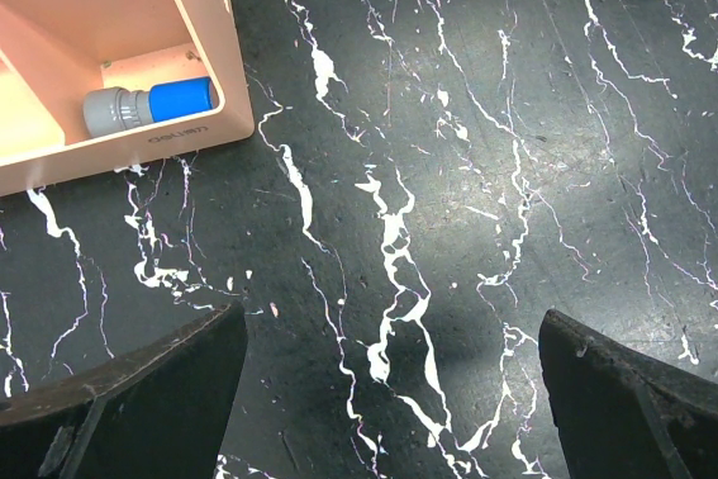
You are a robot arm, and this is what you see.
The horizontal offset in the image from the tool tip to the grey-and-blue cylinder is 14 cm left.
From the viewpoint of this photo, the grey-and-blue cylinder is 25 cm away.
